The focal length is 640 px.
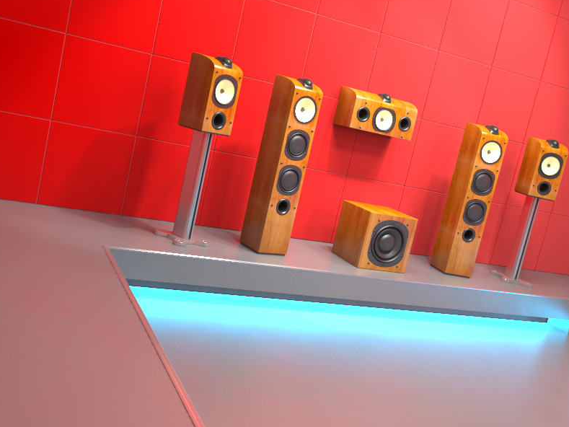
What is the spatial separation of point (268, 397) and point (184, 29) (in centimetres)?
231

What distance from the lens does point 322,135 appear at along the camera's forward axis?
4362 mm

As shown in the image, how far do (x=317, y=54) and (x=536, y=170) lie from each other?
5.72ft

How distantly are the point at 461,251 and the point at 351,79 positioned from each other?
139cm

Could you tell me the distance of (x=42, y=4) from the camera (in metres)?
3.48

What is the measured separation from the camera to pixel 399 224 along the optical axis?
404cm

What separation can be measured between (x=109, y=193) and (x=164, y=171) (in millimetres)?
366

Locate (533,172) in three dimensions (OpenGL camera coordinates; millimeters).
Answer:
(1743, 287, -4526)

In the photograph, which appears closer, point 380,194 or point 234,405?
point 234,405

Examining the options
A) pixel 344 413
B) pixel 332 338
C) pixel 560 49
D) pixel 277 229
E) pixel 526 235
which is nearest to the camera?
pixel 344 413

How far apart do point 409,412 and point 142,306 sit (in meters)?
1.37

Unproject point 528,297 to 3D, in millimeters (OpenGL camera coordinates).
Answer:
(1647, -567, -4386)

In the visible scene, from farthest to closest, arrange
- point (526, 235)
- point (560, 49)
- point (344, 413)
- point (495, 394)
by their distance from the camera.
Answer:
1. point (560, 49)
2. point (526, 235)
3. point (495, 394)
4. point (344, 413)

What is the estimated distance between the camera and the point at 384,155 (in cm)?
460

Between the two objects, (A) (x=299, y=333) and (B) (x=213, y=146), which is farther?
(B) (x=213, y=146)

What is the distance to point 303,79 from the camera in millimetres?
3657

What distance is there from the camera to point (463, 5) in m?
4.57

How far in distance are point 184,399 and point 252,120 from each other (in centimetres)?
260

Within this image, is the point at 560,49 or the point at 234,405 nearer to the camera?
the point at 234,405

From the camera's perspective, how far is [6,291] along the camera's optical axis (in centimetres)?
228

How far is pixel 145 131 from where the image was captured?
3872mm

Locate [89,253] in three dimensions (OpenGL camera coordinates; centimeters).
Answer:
(-91, -19, -297)

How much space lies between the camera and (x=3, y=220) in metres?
3.20
